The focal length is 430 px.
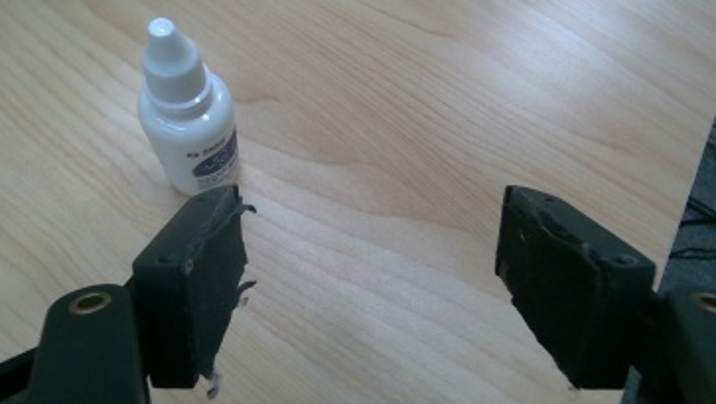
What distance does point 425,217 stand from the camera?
0.633ft

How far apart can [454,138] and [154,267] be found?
0.171 metres

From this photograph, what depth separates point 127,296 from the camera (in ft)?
0.214

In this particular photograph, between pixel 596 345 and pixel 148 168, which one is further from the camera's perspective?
pixel 148 168

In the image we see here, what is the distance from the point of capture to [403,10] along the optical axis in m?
0.235

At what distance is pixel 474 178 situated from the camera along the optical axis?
0.674ft

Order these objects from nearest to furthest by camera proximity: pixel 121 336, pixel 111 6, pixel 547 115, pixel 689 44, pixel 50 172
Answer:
pixel 121 336, pixel 50 172, pixel 111 6, pixel 547 115, pixel 689 44

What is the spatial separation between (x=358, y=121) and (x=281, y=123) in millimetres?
37

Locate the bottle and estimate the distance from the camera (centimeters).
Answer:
[188,121], 13.0 centimeters

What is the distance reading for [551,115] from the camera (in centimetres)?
22.9

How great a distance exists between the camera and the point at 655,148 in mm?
235

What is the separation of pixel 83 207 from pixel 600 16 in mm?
299

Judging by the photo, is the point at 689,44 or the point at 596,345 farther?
the point at 689,44

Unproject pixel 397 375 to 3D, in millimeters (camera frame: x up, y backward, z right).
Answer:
(-67, -167, 15)

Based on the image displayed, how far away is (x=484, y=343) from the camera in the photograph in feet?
0.584

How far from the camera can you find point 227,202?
0.303ft

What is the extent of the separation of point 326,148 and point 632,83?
7.22 inches

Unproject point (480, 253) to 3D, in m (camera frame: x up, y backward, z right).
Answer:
(-0.022, -0.192, 0.054)
